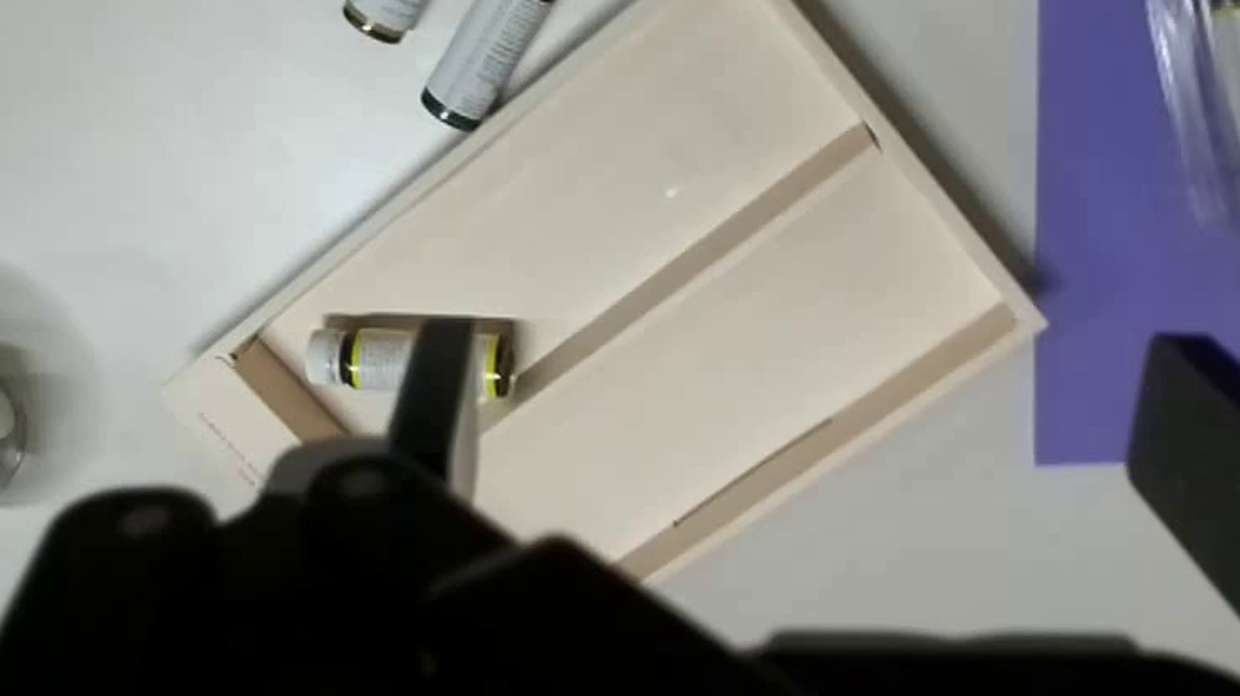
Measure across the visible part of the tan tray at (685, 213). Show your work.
Actual size ≈ 18.6 cm
Opposite edges: (446, 156), (737, 527)
Apparent size = sqrt((737 - 446)^2 + (527 - 156)^2) = 472 px
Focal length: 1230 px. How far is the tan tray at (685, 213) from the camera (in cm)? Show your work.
Distance = focal length * actual size / apparent size = 1230 * 18.6 / 472 = 48.5 cm
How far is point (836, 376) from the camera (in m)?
0.476
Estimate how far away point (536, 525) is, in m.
0.512
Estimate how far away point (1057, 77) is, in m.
0.433
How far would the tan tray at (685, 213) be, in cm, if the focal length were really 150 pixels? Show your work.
Distance = focal length * actual size / apparent size = 150 * 18.6 / 472 = 5.9 cm
